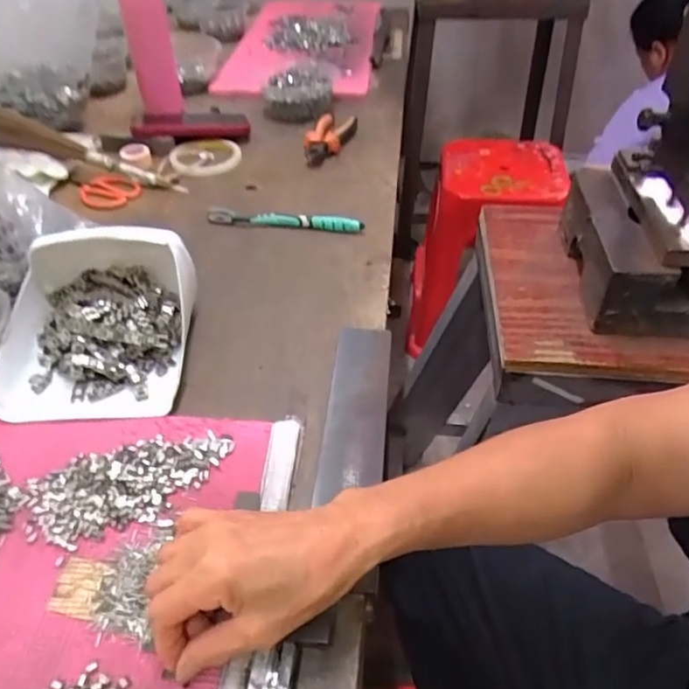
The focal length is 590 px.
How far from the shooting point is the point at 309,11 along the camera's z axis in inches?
49.95

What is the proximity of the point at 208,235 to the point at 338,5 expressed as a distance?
908mm

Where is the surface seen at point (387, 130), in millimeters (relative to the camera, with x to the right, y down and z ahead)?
(66, -326, 894)

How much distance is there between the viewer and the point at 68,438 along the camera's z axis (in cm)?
46.3

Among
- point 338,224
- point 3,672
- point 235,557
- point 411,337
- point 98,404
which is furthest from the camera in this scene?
point 411,337

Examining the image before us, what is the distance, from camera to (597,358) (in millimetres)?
586

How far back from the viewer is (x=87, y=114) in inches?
35.32

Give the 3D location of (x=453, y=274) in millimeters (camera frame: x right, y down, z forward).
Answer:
(273, -177, 1475)

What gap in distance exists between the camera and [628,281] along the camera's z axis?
22.19 inches

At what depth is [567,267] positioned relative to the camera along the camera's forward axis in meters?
0.69

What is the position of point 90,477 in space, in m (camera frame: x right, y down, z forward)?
(-0.183, 0.096, 0.427)

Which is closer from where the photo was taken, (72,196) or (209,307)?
(209,307)

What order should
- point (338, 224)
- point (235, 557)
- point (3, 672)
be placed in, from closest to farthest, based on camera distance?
1. point (235, 557)
2. point (3, 672)
3. point (338, 224)

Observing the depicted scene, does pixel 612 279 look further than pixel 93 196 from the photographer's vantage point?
No

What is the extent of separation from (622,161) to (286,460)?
51.9 centimetres

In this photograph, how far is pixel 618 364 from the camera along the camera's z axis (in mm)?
580

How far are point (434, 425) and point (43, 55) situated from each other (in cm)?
93.9

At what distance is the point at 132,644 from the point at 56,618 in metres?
0.05

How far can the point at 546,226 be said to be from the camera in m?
0.76

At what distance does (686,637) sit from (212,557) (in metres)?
0.43

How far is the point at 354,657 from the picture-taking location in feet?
1.18

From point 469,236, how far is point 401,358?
352 mm

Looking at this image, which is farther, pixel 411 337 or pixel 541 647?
pixel 411 337
